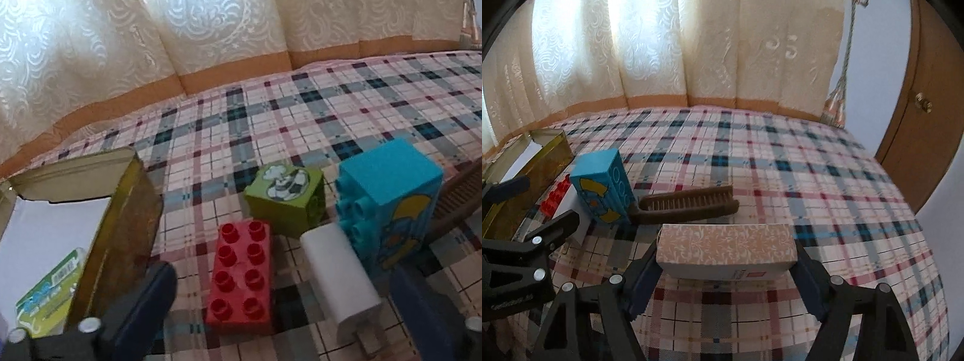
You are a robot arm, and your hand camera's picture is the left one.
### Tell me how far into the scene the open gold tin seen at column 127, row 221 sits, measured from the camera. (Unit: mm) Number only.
161

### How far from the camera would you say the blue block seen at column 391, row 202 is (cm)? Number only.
10.9

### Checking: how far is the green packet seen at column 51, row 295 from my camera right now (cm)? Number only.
12.3

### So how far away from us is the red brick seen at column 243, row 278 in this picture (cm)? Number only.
14.0

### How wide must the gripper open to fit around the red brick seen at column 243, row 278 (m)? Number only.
0.030

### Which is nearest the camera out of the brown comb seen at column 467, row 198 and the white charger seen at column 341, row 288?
white charger

